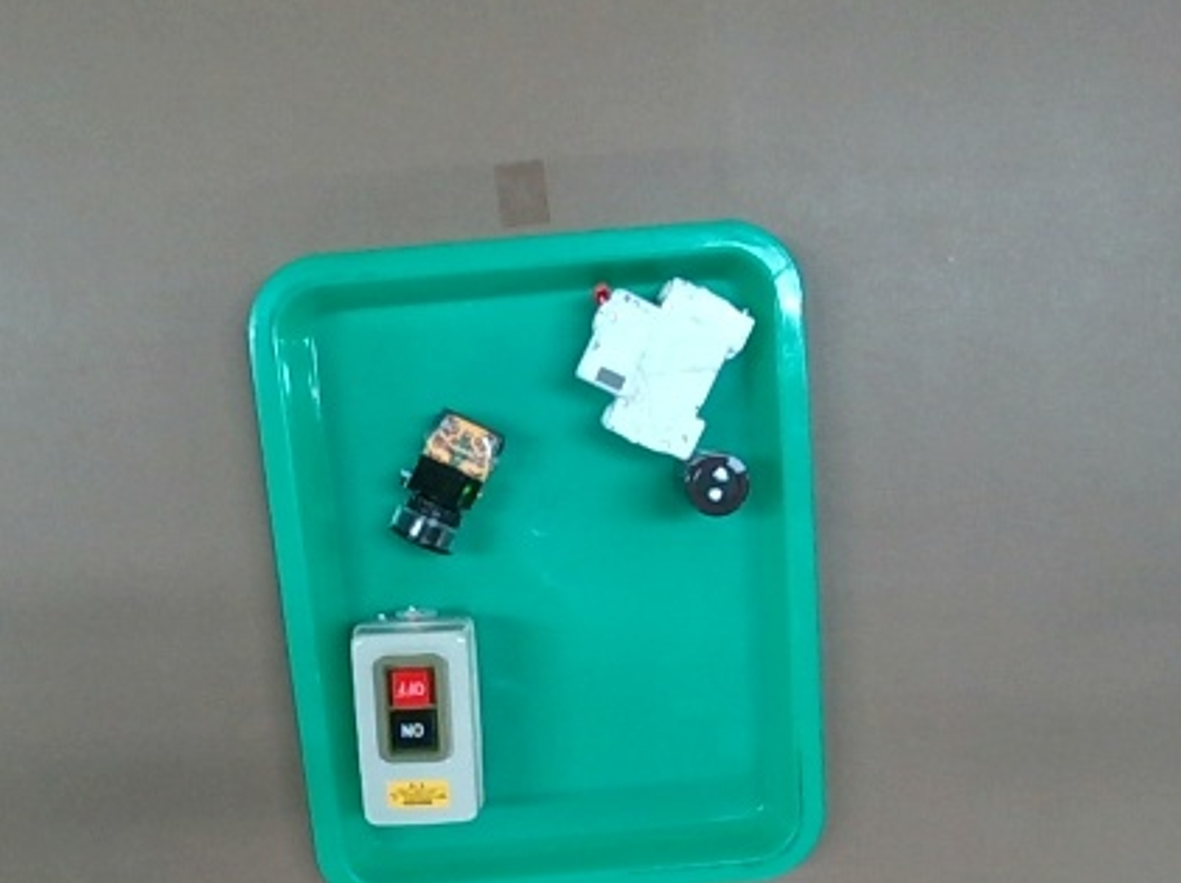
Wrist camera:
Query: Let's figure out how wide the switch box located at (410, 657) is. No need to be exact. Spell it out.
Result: Six centimetres.
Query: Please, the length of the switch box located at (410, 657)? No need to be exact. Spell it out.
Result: Ten centimetres.
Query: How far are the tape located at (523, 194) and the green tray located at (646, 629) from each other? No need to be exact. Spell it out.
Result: Twenty-two centimetres.
